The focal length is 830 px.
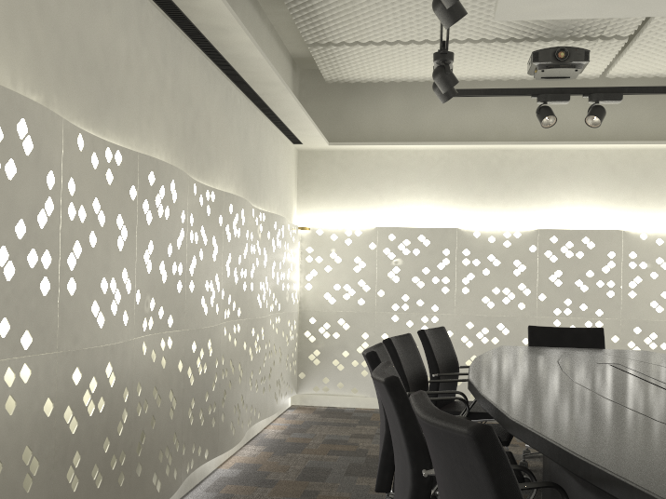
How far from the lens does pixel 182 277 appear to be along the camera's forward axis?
3394 mm

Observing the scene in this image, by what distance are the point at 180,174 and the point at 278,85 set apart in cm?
132

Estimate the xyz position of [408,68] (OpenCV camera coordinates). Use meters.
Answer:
(0.53, -1.27, 5.87)

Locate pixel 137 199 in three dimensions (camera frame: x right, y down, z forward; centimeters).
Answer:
(-68, -17, 286)

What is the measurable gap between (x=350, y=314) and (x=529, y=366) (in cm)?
309

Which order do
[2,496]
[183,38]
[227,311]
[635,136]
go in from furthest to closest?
[635,136], [227,311], [183,38], [2,496]

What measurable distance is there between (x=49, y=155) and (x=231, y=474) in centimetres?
236

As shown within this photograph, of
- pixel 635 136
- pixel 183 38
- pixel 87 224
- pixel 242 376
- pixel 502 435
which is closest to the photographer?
pixel 87 224

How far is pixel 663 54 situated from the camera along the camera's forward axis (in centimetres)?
545

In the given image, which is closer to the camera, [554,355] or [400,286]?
[554,355]

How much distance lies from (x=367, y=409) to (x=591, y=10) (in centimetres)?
369

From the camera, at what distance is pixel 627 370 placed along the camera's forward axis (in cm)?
327

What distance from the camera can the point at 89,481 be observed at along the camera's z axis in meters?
2.49

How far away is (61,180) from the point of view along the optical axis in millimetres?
2273

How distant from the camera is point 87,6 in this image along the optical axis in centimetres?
257

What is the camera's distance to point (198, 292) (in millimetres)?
3601

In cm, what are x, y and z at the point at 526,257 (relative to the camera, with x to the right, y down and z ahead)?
(144, 6, 620)

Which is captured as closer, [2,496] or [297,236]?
[2,496]

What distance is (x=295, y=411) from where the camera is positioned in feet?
20.3

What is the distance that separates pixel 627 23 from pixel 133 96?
3.12 m

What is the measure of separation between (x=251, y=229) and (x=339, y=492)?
1.62 meters

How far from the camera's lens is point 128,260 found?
277 centimetres

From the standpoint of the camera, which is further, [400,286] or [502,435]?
[400,286]
